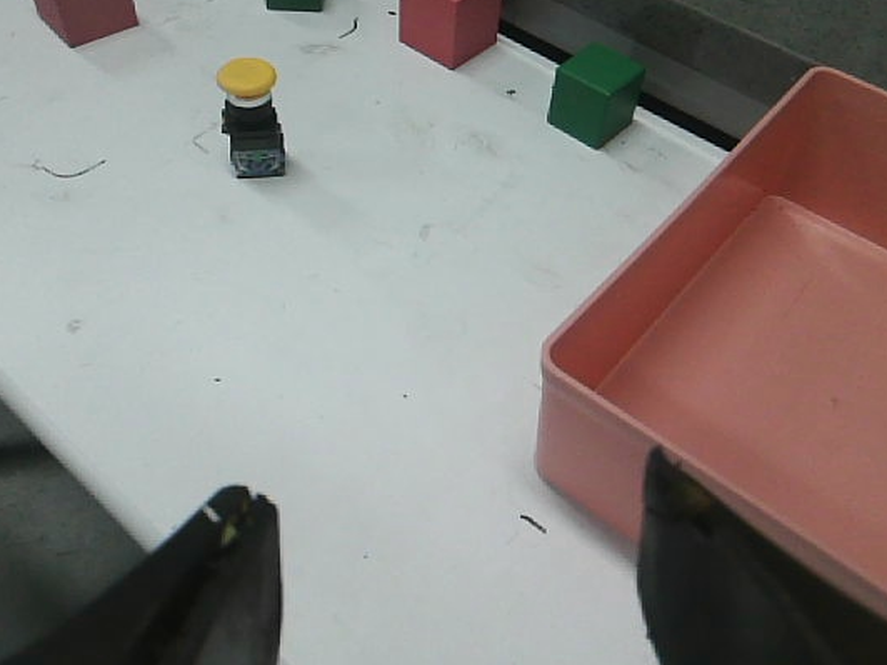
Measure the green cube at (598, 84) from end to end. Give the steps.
Actual size: about 6.6 cm
Opposite edges: (573, 136), (615, 52)
Size in the image = sqrt((615 - 573)^2 + (136 - 52)^2) = 94 px
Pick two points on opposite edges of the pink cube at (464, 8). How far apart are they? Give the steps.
Actual size: about 8.1 cm
Opposite edges: (400, 8), (501, 8)
Size in the image = 501 - 400 = 101 px
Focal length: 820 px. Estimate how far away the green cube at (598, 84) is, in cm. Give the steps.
Depth = focal length * actual size / size in the image = 820 * 6.6 / 94 = 57.6 cm
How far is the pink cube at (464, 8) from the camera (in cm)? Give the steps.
Depth = focal length * actual size / size in the image = 820 * 8.1 / 101 = 65.8 cm
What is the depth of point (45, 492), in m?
1.214
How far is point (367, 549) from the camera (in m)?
0.411
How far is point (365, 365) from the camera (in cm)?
48.2
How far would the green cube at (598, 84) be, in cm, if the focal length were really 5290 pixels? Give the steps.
Depth = focal length * actual size / size in the image = 5290 * 6.6 / 94 = 371.4 cm
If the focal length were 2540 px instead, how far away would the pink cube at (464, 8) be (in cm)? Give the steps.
Depth = focal length * actual size / size in the image = 2540 * 8.1 / 101 = 203.7 cm
